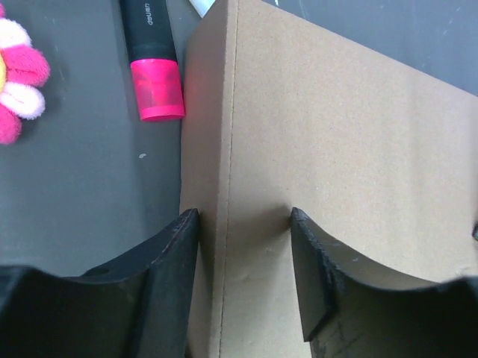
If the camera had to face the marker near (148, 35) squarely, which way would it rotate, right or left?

Left.

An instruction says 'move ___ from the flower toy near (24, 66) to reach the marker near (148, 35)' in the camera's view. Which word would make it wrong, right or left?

Left.

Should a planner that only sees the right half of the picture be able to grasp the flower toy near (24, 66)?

No.

